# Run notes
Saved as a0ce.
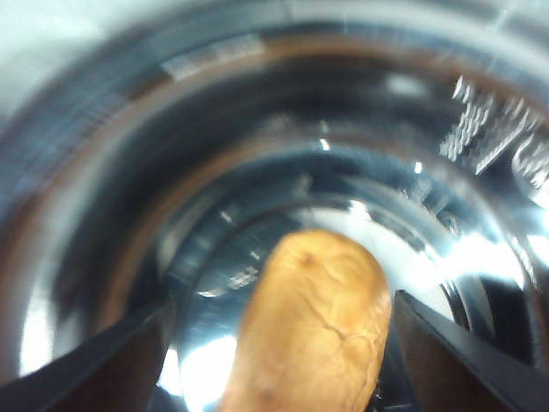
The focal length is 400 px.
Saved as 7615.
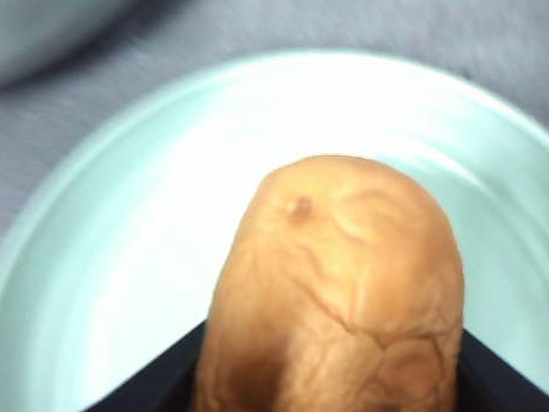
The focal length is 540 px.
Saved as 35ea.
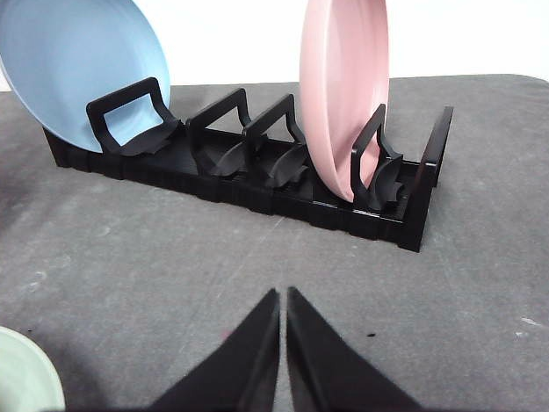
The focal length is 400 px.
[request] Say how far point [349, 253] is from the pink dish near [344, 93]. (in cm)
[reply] approx 15.5cm
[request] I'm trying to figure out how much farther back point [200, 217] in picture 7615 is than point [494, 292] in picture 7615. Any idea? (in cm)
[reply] About 2.9cm further away.
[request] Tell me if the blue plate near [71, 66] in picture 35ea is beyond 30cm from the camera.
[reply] Yes
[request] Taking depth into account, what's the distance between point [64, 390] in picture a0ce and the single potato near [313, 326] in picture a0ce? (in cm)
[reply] I get 7.3cm.
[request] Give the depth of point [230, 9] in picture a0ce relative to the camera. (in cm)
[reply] 13.5cm.
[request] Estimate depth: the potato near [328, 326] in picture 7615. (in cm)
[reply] Its depth is about 8.7cm.
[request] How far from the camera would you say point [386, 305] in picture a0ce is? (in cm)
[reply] The depth is 13.8cm.
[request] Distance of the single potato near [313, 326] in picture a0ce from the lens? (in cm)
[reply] I'd say 12.6cm.
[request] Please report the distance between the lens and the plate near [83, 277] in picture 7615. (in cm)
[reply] About 18.9cm from the camera.
